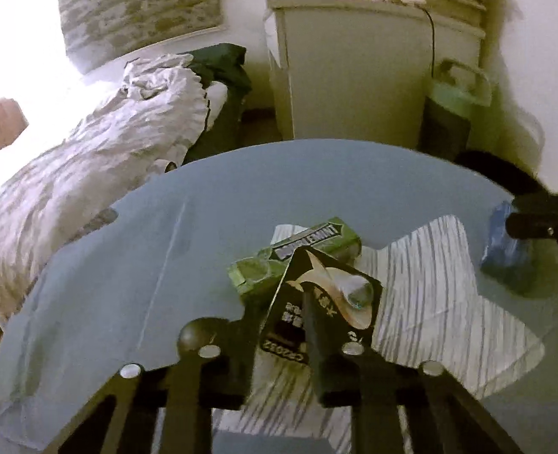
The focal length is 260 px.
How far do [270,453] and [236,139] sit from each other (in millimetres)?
1187

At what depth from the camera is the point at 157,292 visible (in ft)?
0.508

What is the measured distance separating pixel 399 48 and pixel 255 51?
1249mm

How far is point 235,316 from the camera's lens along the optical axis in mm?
142

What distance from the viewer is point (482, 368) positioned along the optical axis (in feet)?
0.322

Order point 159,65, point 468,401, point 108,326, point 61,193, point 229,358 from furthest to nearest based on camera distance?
point 159,65
point 61,193
point 108,326
point 229,358
point 468,401

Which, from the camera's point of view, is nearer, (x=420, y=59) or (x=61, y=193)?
(x=61, y=193)

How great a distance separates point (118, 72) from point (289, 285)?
79.81 inches

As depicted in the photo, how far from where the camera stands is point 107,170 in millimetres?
402

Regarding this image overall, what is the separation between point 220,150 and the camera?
0.853 meters

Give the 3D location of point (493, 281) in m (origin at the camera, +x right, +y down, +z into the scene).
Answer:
(0.154, 0.037, 0.137)

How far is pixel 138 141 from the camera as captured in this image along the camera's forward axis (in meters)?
0.523

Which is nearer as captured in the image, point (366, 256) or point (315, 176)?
point (366, 256)

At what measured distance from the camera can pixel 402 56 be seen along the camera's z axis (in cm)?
48.1

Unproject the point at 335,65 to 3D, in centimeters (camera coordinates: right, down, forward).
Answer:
(13.0, -37.8, 51.7)

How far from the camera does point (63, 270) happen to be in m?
0.165

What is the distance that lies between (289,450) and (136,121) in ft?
2.659

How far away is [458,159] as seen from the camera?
0.371 m

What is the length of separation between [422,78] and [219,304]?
69.2 cm

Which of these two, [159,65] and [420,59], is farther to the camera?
[159,65]

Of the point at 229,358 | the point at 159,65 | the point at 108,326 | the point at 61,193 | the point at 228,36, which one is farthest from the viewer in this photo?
the point at 228,36

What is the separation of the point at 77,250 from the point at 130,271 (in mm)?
75

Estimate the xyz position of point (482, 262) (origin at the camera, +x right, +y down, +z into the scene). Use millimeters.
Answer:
(151, 25, 149)
